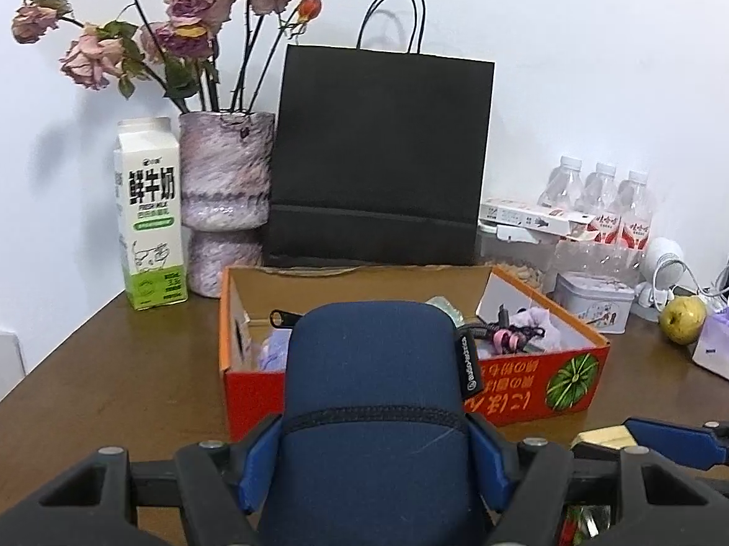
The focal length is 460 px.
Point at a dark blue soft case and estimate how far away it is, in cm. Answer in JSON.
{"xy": [375, 391], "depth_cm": 13.7}
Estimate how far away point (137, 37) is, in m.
0.46
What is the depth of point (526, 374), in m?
0.36
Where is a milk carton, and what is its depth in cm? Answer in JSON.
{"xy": [150, 222], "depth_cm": 50.2}
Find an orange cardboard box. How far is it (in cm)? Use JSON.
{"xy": [538, 384], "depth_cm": 36.6}
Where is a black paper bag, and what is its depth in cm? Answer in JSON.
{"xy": [382, 162], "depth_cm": 53.2}
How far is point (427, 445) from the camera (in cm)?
12.2
